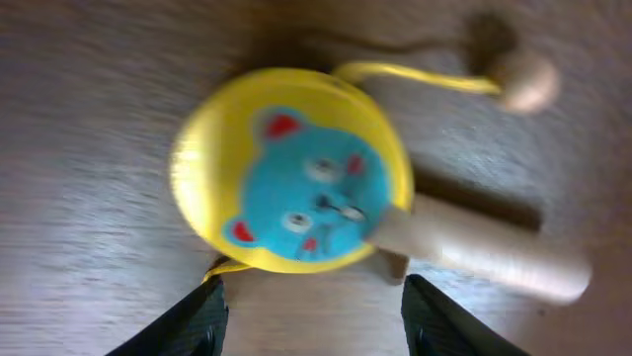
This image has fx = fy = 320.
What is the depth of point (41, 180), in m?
0.076
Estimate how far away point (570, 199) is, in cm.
8.8
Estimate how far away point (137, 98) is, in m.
0.068
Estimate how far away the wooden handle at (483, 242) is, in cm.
8.3
